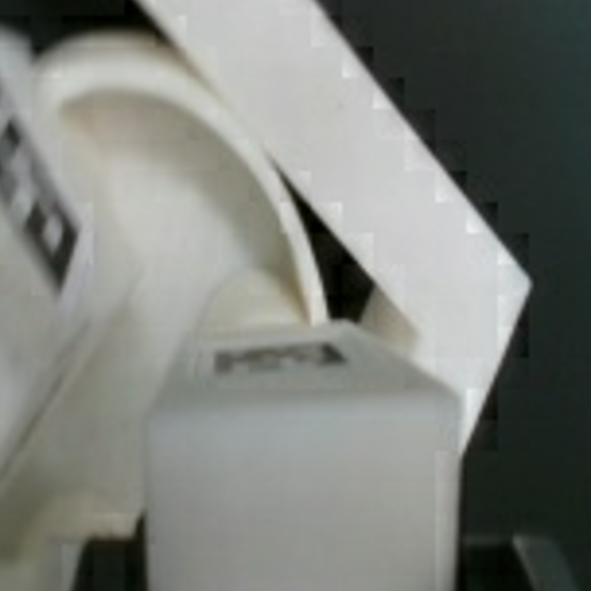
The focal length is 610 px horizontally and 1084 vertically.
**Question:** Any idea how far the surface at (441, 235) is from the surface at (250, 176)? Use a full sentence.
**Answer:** Taking depth into account, the surface at (441, 235) and the surface at (250, 176) are 5 centimetres apart.

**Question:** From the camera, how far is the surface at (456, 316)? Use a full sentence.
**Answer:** The estimated depth of the surface at (456, 316) from the camera is 15 centimetres.

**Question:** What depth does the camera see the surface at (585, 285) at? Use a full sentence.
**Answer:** The range from the camera to the surface at (585, 285) is 19 centimetres.

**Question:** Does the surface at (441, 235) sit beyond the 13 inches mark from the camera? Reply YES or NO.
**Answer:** NO

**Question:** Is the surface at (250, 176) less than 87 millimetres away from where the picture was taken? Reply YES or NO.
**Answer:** NO

